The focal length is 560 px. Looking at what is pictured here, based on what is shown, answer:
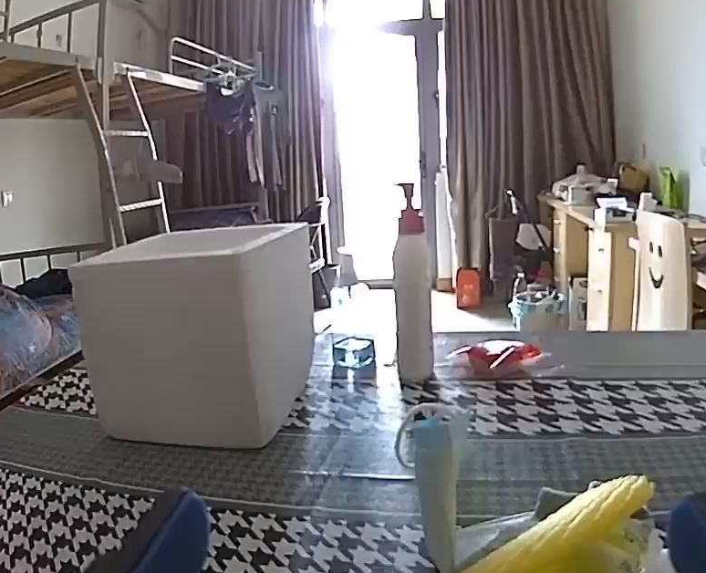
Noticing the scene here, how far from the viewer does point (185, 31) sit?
4070 millimetres

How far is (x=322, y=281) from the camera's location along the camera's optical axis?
364.8cm

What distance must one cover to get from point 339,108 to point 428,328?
12.614 feet

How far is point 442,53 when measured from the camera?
386.1 cm

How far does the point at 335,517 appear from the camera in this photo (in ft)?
1.125

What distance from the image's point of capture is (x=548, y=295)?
2.753m

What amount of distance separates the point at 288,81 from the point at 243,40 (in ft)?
1.724

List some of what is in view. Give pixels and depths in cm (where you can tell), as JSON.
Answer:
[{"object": "white pump bottle", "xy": [413, 296], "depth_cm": 54.6}, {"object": "small glass dish", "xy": [356, 351]}, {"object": "red packet", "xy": [495, 356], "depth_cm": 55.9}, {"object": "yellow ribbed sponge", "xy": [541, 552], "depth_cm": 20.2}, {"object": "blue face mask", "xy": [441, 488], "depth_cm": 27.3}, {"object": "white foam box", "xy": [203, 333], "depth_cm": 42.5}]

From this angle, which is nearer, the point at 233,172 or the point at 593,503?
the point at 593,503

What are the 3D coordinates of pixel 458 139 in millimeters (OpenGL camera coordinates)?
(728, 1060, -3856)

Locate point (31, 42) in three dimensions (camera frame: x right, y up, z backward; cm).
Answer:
(-184.3, 137.8, -254.5)

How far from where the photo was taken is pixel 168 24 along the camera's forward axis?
4083 mm

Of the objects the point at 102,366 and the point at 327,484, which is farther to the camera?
the point at 102,366

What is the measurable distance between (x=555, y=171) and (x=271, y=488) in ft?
12.563

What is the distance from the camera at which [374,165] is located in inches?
164.33

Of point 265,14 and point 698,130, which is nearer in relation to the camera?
point 698,130

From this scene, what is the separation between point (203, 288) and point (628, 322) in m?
1.852

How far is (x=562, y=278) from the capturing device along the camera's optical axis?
284.1 centimetres
